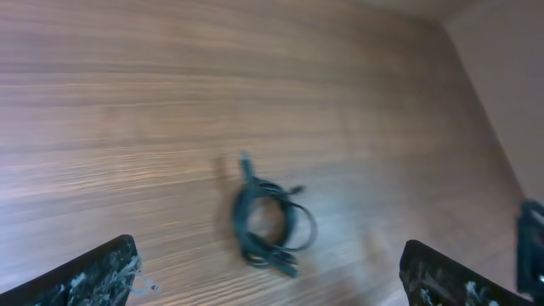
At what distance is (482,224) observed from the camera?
600 millimetres

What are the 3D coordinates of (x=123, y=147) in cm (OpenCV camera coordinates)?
(-17.2, -0.7, 31.6)

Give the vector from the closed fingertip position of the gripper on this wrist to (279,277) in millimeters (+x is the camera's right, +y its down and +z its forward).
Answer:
(9, 124, 255)

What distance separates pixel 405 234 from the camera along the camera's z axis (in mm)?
481

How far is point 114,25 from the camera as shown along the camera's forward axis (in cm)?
35.9

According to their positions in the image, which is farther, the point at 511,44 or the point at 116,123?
the point at 511,44

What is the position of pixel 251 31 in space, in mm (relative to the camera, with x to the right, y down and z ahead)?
(-37, -210, 470)

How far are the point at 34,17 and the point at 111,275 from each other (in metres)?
0.384

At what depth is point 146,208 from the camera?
12.07 inches

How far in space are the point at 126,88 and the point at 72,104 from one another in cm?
6.0

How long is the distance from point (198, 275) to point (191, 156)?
141mm

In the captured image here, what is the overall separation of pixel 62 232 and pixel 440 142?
703 mm

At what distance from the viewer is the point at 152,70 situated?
363 millimetres

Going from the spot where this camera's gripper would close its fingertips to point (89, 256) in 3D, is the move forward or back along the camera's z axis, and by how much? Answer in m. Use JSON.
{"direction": "back", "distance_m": 0.022}

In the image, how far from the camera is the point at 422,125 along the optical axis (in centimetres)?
61.7

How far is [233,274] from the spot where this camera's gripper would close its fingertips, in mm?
259

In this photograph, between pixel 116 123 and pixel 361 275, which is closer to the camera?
pixel 116 123

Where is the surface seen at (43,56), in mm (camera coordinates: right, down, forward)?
(-259, -110, 309)

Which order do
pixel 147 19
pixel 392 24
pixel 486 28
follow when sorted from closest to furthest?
pixel 147 19
pixel 392 24
pixel 486 28

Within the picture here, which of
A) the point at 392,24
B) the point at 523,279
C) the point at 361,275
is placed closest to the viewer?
the point at 523,279

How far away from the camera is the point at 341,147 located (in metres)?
0.477

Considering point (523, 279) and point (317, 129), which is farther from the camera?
point (317, 129)

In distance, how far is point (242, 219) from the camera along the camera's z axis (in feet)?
1.147

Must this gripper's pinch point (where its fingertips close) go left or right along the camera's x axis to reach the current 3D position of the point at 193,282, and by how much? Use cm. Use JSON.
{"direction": "left", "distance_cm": 8.7}

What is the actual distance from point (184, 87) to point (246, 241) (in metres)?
0.222

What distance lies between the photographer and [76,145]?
0.295m

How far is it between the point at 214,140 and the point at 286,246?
0.560 ft
